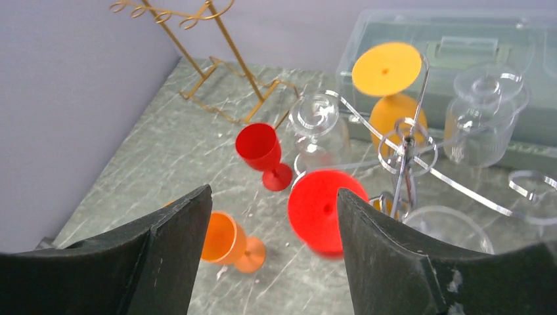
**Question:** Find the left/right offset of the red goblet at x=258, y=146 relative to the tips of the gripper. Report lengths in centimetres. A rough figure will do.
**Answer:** left 5 cm

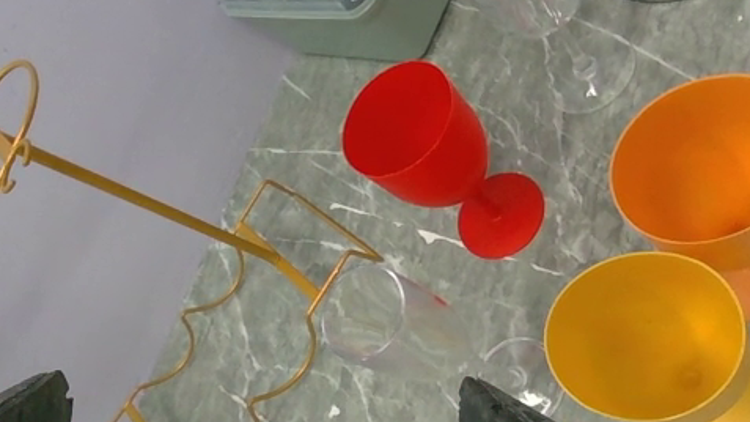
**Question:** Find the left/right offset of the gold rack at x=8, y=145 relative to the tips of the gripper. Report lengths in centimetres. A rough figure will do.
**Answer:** left 18 cm

